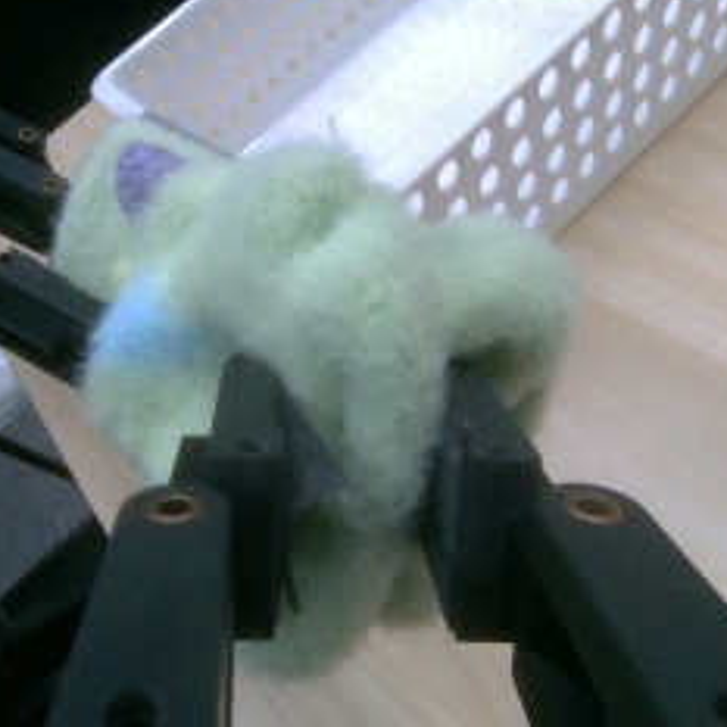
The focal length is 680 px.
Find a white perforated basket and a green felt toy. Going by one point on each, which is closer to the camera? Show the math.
White perforated basket: pixel (507, 113), depth ≈ 20.3 cm
Green felt toy: pixel (254, 254), depth ≈ 9.0 cm
Compare the depths: 9.0 < 20.3
Closer to the camera: green felt toy
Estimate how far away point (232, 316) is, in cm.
9.3
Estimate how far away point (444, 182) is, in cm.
20.4
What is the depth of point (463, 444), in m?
0.07
